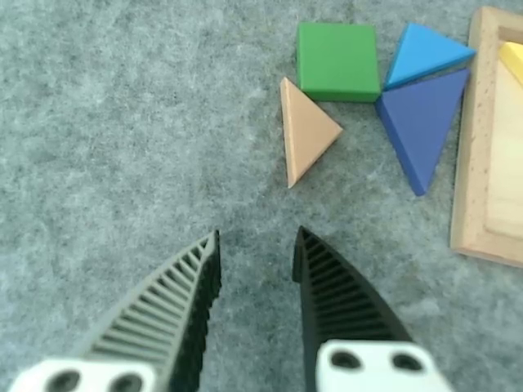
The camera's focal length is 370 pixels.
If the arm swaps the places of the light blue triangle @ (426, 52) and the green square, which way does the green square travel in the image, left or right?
right
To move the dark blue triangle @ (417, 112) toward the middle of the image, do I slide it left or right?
left
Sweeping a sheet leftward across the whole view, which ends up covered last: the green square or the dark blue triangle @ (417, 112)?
the green square
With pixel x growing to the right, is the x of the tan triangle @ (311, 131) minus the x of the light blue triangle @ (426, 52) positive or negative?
negative
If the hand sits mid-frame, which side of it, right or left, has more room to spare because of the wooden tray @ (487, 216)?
left
